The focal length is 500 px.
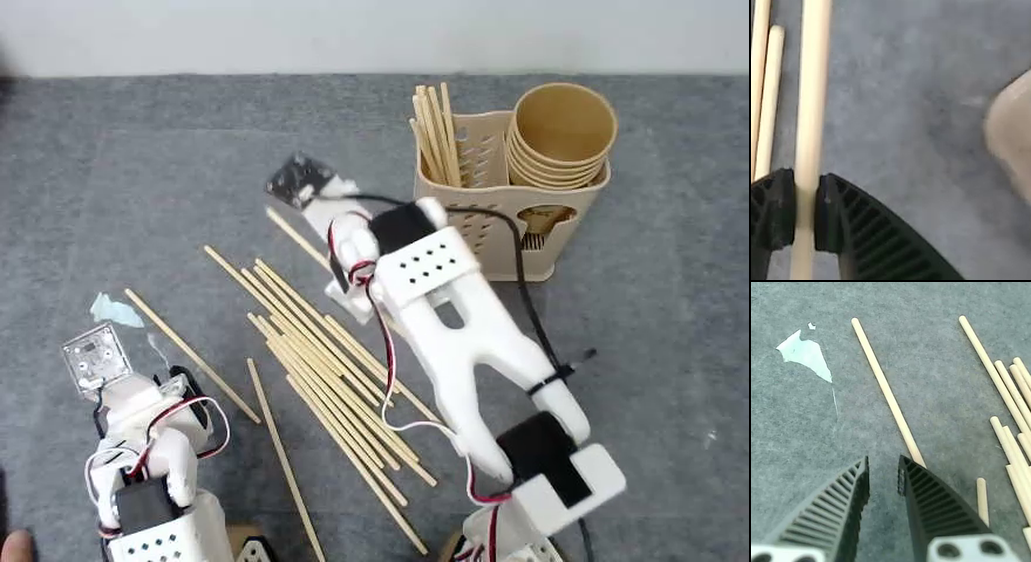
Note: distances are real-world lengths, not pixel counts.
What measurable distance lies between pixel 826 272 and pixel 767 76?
0.090 metres

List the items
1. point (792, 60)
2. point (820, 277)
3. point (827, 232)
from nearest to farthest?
point (827, 232)
point (792, 60)
point (820, 277)

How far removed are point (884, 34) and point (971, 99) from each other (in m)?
0.046

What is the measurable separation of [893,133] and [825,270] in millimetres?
67

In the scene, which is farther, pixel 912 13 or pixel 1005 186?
pixel 1005 186

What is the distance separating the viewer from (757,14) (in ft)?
0.600

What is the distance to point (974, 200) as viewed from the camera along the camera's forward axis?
0.227m

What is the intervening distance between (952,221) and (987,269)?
0.029 metres

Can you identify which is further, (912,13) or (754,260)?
(912,13)

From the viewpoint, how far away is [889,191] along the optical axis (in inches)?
8.57

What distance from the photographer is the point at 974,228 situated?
230mm

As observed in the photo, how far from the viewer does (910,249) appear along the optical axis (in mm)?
102

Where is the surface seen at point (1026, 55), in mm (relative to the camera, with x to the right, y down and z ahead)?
(56, -36, 213)

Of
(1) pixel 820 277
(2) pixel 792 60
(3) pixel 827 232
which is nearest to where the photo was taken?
(3) pixel 827 232

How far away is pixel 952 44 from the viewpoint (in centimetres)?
20.6

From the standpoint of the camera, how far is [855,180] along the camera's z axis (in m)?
0.213

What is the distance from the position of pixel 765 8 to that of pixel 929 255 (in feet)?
0.400

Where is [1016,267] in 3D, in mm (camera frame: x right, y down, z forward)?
(56, 58, 240)

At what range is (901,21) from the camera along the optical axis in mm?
199

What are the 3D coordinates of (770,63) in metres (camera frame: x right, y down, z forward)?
(-0.046, -0.029, 0.189)

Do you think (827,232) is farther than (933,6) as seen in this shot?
No

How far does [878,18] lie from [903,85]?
1.15 inches

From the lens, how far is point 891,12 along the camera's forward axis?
19.7 cm
